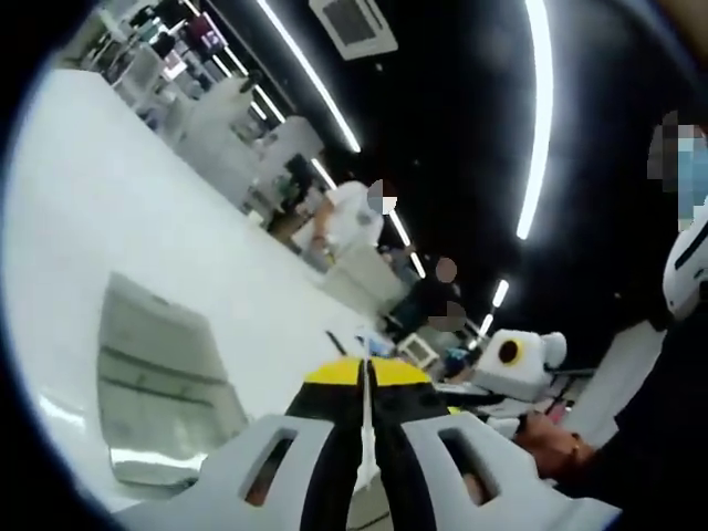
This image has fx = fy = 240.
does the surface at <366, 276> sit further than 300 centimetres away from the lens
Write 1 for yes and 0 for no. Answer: 0
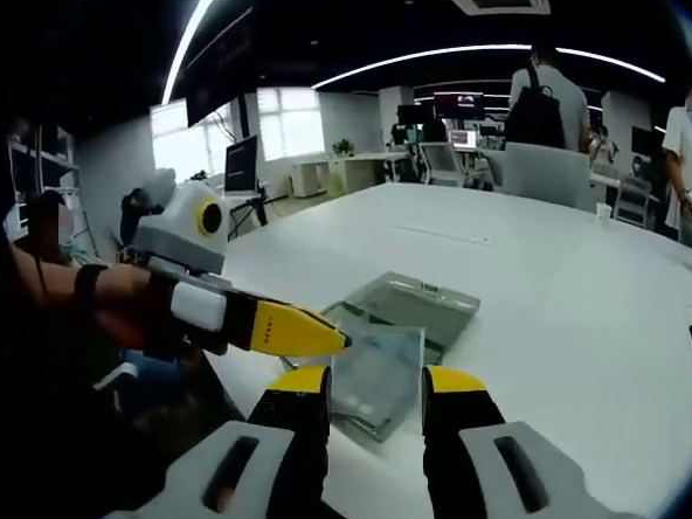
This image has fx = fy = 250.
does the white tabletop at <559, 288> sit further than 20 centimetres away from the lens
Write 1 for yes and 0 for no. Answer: 1
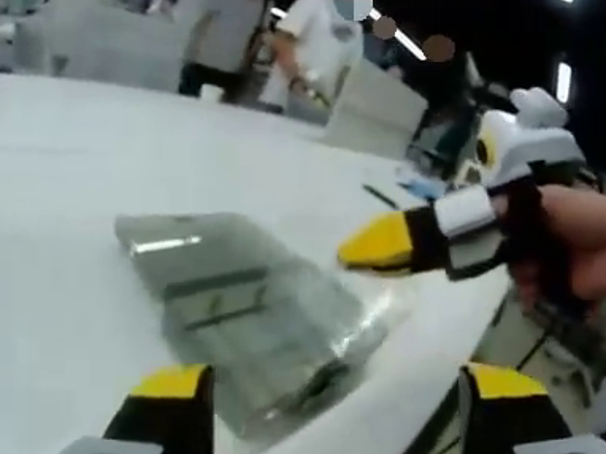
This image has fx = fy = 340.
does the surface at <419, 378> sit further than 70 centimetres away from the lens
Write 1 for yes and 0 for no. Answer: 0
